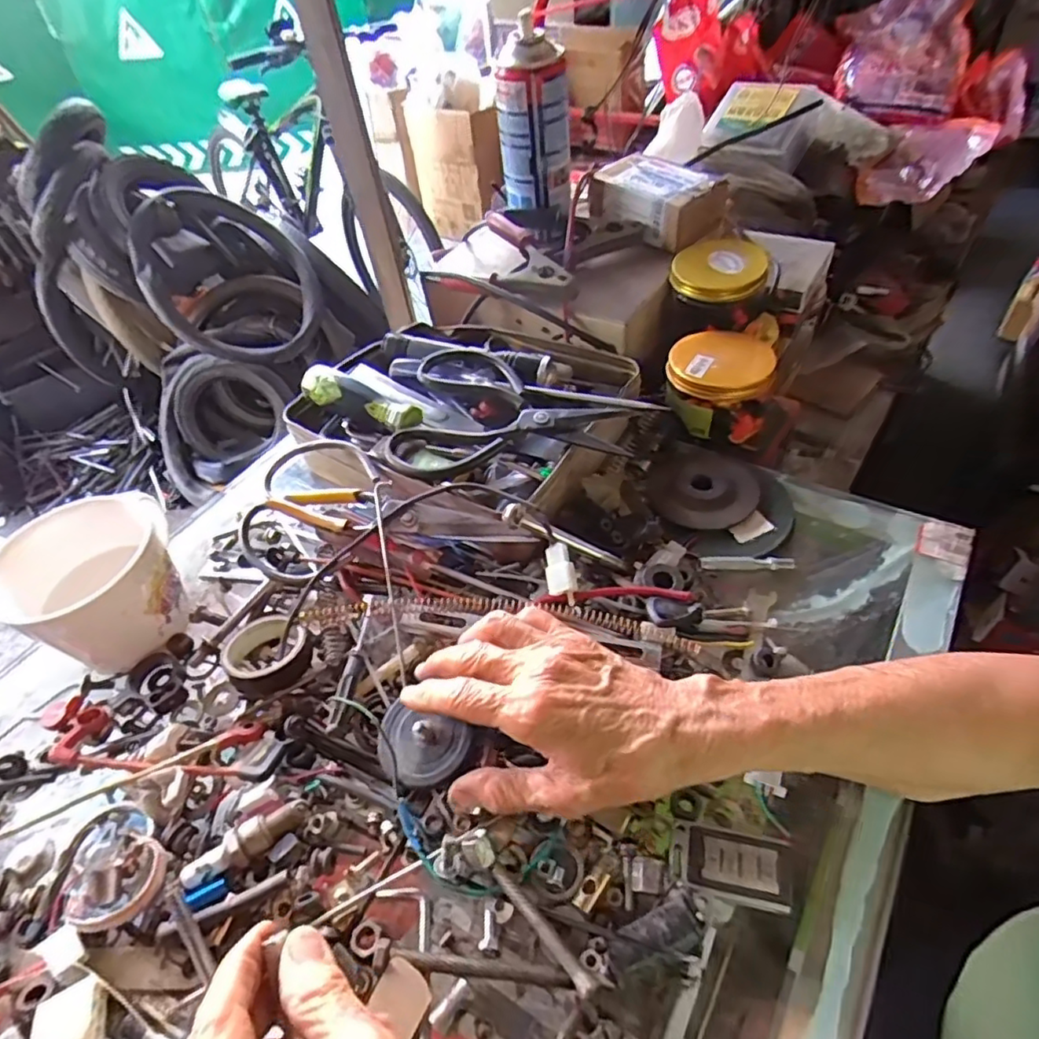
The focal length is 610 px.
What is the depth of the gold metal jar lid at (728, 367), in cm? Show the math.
Opposite edges: (665, 363), (774, 374)
Real size ≈ 8.9 cm
Size in pixels = √((774 − 665)² + (374 − 363)²) = 110 px
Depth = focal length × real size ÷ size in pixels = 610 × 8.9 ÷ 110 = 49.4 cm
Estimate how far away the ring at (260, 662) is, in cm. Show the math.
Opposite edges: (226, 675), (309, 633)
Real size ≈ 6.0 cm
Size in pixels = √((309 − 226)² + (675 − 633)²) = 93 px
Depth = focal length × real size ÷ size in pixels = 610 × 6.0 ÷ 93 = 39.4 cm
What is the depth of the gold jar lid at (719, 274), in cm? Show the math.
Opposite edges: (668, 271), (770, 271)
Real size ≈ 9.0 cm
Size in pixels = 770 − 668 = 102 px
Depth = focal length × real size ÷ size in pixels = 610 × 9.0 ÷ 102 = 53.8 cm
